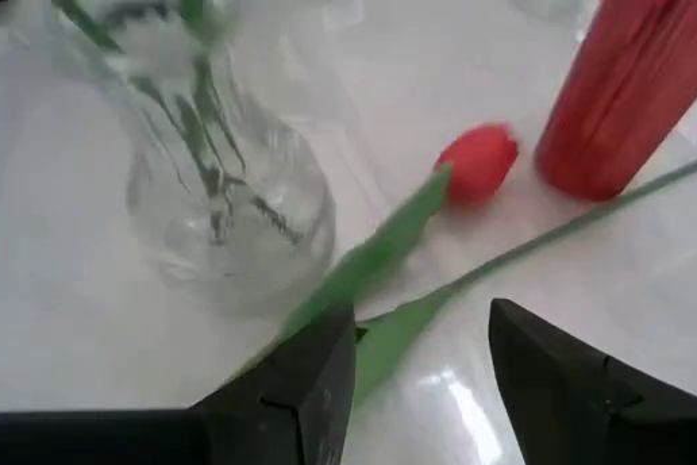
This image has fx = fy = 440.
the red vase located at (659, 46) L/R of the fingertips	right
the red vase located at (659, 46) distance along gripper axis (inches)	3
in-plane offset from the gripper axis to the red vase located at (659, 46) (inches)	4 right / 3 up
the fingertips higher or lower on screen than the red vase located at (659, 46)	lower
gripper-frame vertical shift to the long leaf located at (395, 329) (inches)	2 down
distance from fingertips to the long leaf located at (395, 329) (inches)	4
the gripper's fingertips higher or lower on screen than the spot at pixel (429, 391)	higher
